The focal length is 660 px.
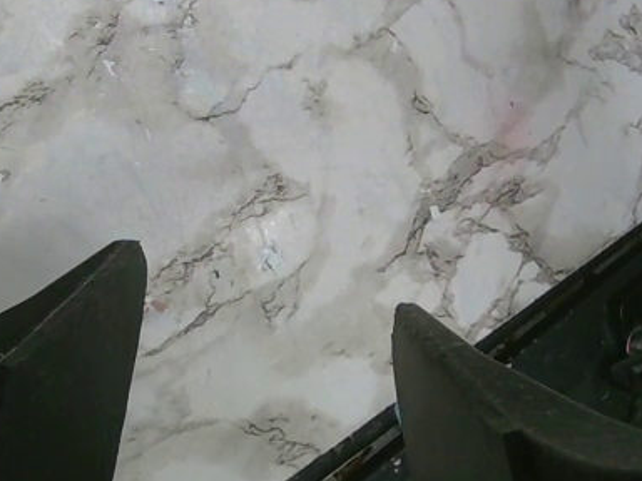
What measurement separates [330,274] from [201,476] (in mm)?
95

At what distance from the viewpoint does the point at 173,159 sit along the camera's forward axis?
231mm

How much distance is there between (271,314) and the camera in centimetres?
25.9

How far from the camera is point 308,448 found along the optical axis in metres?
0.273

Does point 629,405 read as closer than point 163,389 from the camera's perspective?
No

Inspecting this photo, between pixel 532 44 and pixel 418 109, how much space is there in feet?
0.317

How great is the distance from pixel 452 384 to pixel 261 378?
165 mm

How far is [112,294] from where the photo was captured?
136 millimetres

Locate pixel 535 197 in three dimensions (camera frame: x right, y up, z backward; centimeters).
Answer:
(11.7, 2.3, -36.3)

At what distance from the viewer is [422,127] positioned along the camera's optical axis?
1.009 feet

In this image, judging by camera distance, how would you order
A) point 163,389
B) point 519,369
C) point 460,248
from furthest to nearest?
point 519,369
point 460,248
point 163,389

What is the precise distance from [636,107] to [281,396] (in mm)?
307

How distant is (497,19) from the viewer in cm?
33.9

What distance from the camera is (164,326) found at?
0.231 meters

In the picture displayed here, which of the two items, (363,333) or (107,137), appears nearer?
(107,137)

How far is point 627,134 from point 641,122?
0.018 meters

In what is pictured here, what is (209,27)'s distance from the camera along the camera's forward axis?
0.239 m

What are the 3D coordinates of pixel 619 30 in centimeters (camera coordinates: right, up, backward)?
(18.4, 13.0, -41.1)

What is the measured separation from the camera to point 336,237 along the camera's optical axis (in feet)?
0.913

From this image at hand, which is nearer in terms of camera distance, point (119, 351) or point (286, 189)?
point (119, 351)

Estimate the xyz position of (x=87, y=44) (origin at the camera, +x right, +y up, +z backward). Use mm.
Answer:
(-77, 65, -211)

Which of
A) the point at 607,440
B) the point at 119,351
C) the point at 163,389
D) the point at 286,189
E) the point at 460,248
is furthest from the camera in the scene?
the point at 460,248
